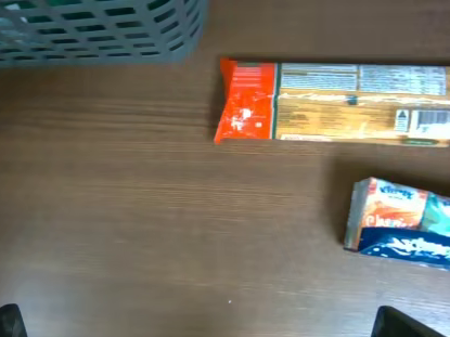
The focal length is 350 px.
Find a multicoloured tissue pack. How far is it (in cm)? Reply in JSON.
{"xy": [413, 225], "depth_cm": 31.4}
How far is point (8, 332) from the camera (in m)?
0.087
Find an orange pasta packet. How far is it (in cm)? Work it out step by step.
Pixel: (394, 104)
Opposite edges: (367, 141), (369, 65)
Size in pixels = √((369 − 367)² + (141 − 65)²) = 76 px
True size ≈ 7.7 cm
Distance from the camera = focal length × true size / size in pixels = 350 × 7.7 / 76 = 35.5 cm
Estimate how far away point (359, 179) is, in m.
0.382
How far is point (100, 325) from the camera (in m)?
0.412
